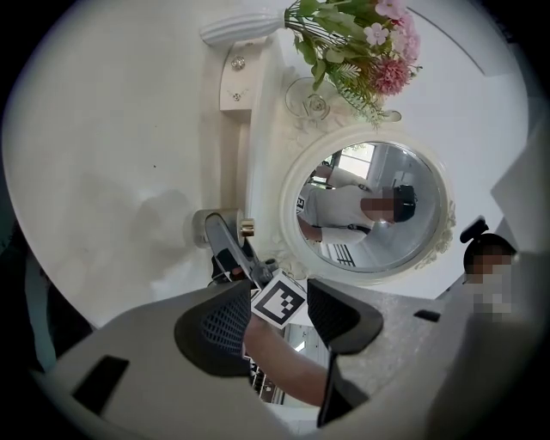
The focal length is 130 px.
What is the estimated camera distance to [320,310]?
0.069 m

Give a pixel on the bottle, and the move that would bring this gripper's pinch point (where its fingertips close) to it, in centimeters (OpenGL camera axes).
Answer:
[199, 225], offset (-15.5, 3.8, -11.7)

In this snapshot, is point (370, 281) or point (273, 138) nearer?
point (273, 138)

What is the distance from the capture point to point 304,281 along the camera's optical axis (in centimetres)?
45.7

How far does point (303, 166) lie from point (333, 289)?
29.2 cm

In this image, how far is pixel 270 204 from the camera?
364 mm

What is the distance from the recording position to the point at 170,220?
167 mm

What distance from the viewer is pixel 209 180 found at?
0.790ft

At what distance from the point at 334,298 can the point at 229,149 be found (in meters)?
0.332

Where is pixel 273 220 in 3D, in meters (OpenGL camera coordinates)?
(-0.009, -0.008, -0.380)

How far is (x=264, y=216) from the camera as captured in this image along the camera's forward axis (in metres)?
0.379

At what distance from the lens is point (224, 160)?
0.899 feet

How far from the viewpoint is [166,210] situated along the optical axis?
6.15 inches

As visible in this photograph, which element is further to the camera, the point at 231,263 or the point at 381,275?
the point at 381,275

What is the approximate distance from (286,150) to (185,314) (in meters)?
0.347

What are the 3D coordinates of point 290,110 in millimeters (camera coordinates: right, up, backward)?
(32, 262, -263)

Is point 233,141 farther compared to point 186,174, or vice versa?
point 233,141

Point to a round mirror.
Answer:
(374,206)

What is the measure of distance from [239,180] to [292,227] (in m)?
0.203

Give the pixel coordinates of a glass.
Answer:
(309,98)
